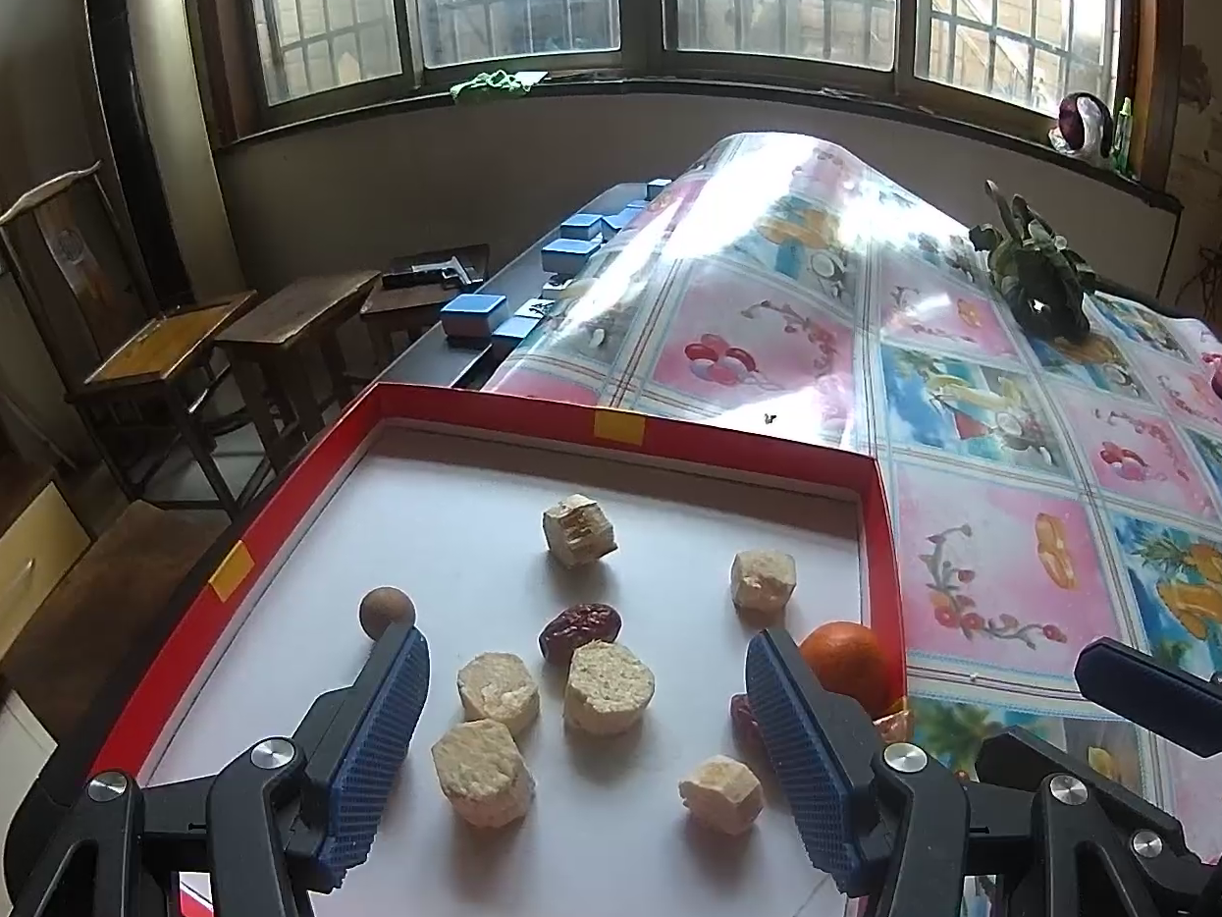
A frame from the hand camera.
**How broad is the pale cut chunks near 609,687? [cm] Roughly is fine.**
3 centimetres

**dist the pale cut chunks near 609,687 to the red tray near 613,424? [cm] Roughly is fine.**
14 centimetres

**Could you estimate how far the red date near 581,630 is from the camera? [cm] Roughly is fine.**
21 centimetres

